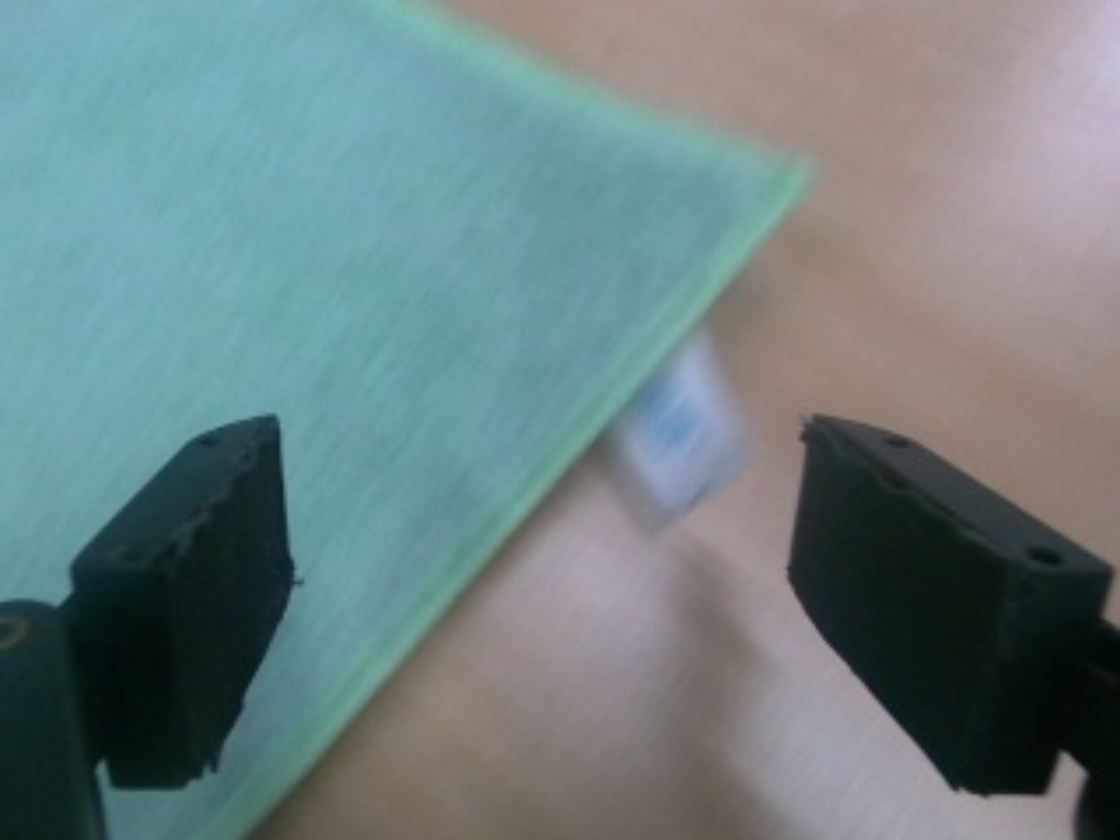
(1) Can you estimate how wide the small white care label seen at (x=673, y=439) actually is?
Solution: ~0.024 metres.
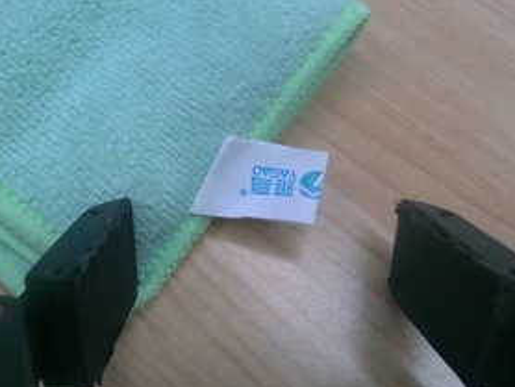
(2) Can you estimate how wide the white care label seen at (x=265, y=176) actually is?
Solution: ~0.021 metres.
